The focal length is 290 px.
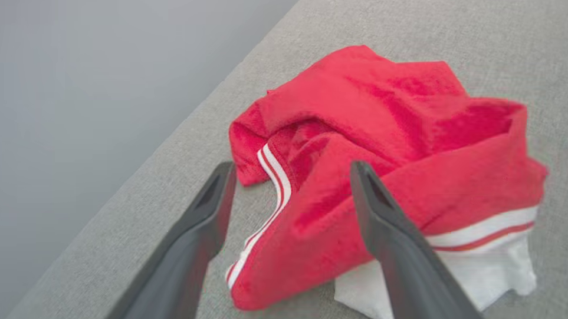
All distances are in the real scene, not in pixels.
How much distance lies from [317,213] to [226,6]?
0.528 meters

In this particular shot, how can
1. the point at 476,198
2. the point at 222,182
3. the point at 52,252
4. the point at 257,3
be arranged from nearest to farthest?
the point at 222,182 < the point at 476,198 < the point at 52,252 < the point at 257,3

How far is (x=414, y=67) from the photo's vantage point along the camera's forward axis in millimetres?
242

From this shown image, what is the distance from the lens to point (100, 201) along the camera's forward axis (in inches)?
20.53

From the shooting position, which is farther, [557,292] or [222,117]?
[222,117]

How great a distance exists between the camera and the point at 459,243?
0.150 m

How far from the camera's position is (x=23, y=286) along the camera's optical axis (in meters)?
0.474

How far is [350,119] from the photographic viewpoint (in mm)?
185

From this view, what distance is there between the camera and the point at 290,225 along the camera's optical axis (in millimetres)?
168

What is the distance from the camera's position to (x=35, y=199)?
1.418ft

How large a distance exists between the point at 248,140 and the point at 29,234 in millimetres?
444

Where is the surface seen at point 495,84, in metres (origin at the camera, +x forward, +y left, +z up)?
(0.261, -0.196, 0.070)

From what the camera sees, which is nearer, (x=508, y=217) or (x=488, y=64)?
(x=508, y=217)

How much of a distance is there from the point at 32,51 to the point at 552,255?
564 millimetres

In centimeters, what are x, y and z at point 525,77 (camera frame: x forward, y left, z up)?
(25.9, -22.3, 7.6)

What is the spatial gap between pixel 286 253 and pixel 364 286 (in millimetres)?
67

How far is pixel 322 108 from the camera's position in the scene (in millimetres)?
194

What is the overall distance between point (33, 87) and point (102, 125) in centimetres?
11.1

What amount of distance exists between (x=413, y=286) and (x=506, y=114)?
6.13 inches

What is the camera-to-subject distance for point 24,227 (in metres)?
0.436

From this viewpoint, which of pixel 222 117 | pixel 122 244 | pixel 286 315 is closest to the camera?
pixel 286 315

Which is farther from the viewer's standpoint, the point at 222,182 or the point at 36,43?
the point at 36,43

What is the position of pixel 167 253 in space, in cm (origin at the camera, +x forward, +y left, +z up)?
(6.9, 2.8, -2.3)
